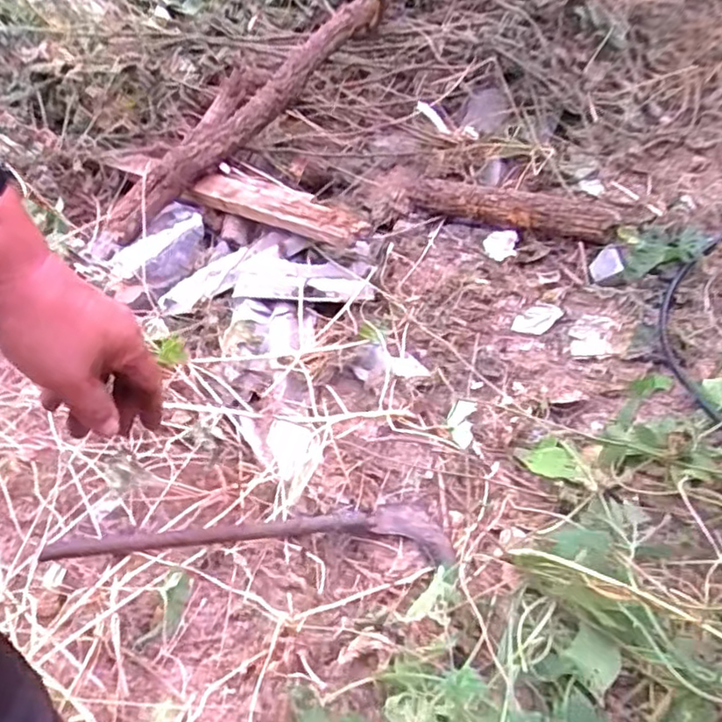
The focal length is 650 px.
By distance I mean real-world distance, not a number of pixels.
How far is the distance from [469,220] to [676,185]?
1.355ft

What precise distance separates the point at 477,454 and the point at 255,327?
47.3 centimetres

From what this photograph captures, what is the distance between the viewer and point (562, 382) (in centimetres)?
104.0

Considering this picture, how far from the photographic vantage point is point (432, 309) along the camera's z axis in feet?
3.968

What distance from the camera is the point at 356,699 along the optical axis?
0.741 metres

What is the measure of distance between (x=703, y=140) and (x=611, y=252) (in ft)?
1.568

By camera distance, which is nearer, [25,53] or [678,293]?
[678,293]

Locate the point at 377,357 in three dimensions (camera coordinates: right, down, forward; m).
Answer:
(0.028, -0.005, 1.122)

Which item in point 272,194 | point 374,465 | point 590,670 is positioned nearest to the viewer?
point 590,670

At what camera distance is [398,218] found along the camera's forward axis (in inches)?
55.39

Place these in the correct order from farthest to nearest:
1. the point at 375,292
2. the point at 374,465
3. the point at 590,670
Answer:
1. the point at 375,292
2. the point at 374,465
3. the point at 590,670

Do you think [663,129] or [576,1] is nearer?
[663,129]

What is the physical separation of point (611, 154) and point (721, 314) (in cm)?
50.3

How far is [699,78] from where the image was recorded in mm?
1478

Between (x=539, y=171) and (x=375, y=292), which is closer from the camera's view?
(x=375, y=292)

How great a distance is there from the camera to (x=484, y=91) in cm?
148.8

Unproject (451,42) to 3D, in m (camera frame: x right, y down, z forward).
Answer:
(0.221, -0.775, 1.588)

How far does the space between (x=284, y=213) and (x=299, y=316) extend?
0.786 ft

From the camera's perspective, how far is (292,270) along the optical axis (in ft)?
4.104

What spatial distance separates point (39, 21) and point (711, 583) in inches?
79.49

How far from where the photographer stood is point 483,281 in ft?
4.044

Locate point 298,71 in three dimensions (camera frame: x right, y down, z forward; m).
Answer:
(-0.145, -0.670, 1.510)

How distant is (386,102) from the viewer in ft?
5.681
